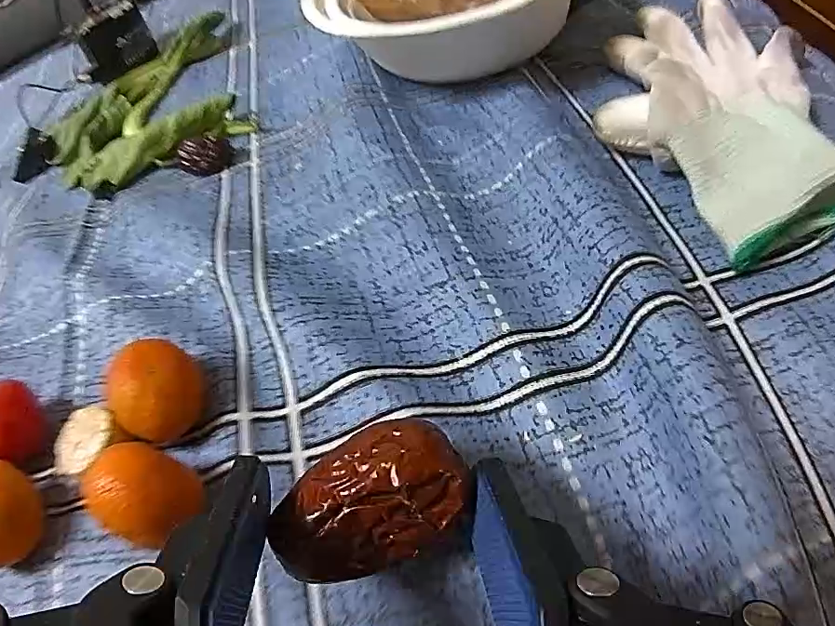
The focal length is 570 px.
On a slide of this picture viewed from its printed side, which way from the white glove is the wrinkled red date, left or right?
left
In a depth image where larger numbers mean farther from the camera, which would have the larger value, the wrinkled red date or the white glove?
the white glove
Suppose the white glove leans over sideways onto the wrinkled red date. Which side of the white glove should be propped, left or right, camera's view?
left
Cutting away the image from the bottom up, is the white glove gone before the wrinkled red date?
no
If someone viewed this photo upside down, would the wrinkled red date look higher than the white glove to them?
yes
